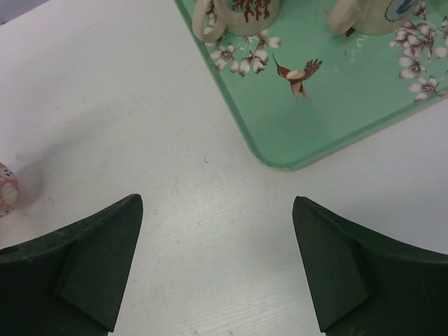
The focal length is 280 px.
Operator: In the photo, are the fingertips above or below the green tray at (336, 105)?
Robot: below
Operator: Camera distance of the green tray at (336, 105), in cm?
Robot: 35.9 cm
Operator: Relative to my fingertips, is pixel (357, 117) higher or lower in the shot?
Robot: higher
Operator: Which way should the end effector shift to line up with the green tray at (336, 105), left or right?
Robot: right
